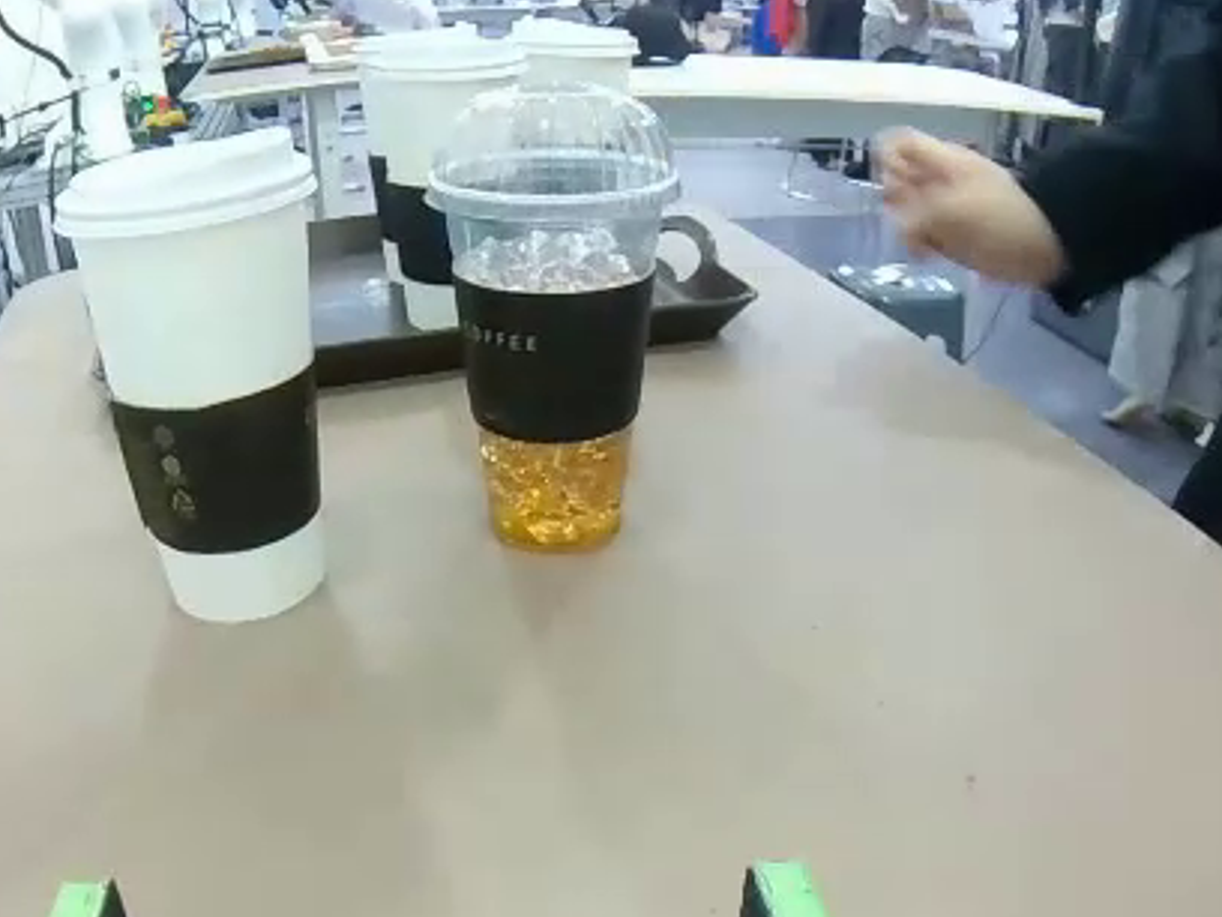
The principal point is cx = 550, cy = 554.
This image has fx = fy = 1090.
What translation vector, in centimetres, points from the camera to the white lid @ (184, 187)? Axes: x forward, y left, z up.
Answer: 30.7, 11.2, 11.4
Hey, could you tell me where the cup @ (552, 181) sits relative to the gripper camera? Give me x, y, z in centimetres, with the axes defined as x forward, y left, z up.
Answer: 35.2, -0.1, 12.8
